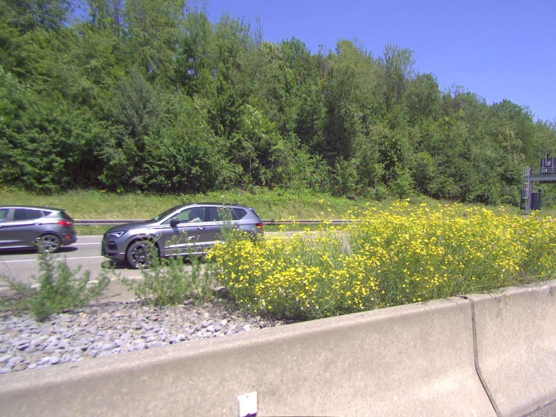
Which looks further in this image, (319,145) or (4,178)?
(319,145)

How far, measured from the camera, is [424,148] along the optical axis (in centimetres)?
4745

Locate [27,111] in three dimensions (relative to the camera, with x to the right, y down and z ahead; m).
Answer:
(-15.91, -5.96, 22.97)

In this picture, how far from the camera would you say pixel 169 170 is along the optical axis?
29.3 m

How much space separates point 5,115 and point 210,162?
13.0 meters

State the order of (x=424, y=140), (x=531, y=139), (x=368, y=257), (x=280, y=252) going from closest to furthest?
1. (x=368, y=257)
2. (x=280, y=252)
3. (x=424, y=140)
4. (x=531, y=139)

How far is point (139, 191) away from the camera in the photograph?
1031 inches

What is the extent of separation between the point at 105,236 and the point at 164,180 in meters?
16.0

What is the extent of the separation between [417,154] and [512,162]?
25799 mm

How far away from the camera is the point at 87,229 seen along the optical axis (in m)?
11.7

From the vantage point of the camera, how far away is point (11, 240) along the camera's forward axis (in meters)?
10.8

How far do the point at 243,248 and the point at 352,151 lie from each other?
45127 mm

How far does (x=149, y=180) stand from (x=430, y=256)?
88.8ft

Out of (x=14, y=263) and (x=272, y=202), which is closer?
(x=14, y=263)

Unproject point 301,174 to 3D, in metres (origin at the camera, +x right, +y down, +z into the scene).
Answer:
(2.58, -3.45, 36.39)

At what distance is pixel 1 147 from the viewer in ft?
72.6

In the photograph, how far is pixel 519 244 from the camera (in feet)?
11.3

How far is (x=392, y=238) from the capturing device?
121 inches

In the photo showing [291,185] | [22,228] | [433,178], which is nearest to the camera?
[22,228]

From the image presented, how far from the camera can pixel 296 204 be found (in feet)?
97.2

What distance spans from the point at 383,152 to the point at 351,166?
10066 mm

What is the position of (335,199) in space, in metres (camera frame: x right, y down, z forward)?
(5.77, -0.83, 33.87)

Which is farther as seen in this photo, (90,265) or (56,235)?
(56,235)
